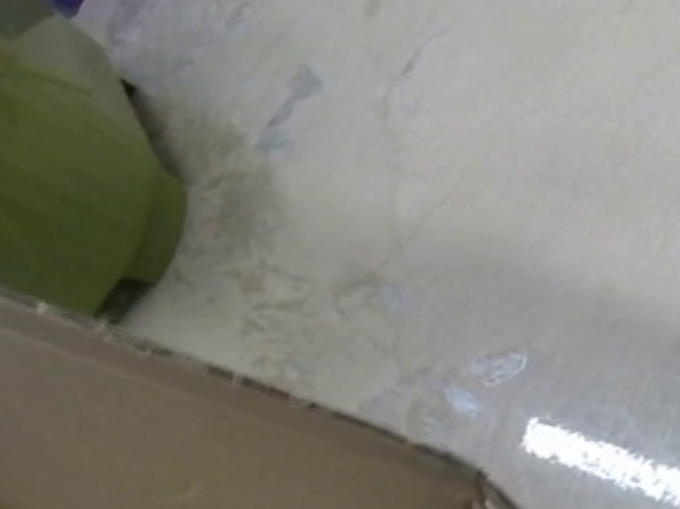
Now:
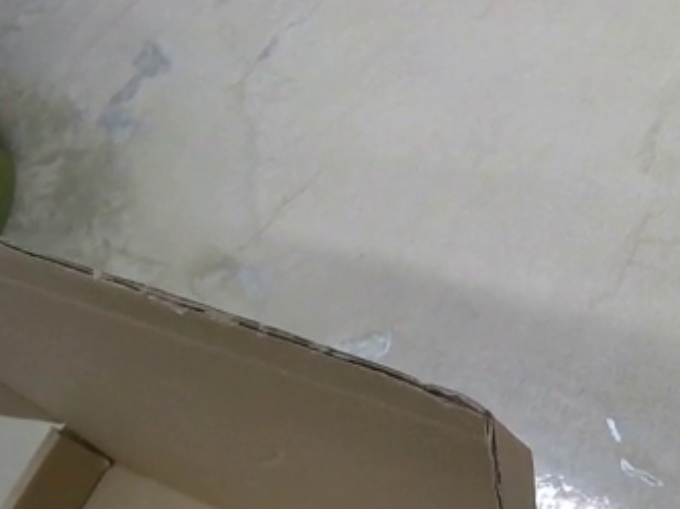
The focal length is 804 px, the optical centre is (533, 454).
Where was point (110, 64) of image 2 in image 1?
[268, 88]
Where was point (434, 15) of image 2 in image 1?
[575, 14]
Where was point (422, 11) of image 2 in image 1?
[562, 11]
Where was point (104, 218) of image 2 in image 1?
[261, 238]
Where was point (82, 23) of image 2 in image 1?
[245, 51]
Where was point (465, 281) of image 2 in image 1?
[603, 295]
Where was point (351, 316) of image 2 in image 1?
[487, 332]
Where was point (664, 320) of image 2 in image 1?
out of view
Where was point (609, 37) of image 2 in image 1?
out of view
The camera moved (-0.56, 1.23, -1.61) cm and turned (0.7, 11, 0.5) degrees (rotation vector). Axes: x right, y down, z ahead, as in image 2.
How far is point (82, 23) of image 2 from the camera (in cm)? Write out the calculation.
Match in image 1: (245, 51)
Lens distortion: too large to triangulate
Estimated depth ≈ 47.0 cm
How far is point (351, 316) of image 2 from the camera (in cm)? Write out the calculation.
Match in image 1: (487, 332)
Lens distortion: small
Corrected for the turn = (487, 332) rotated by (-0.7, -11, -0.5) degrees = (328, 340)
Shift in y = 340 − 316 = 24 px
Pixels from centre = 340 − 454 = -114 px
Depth = (focal length × move down − pixels from centre × move ahead) / shift = (804 × 1.23 − (-114) × (-1.61)) / 24 = (988.92 − 183.54) / 24 = 805.38 / 24 = 33.6 cm
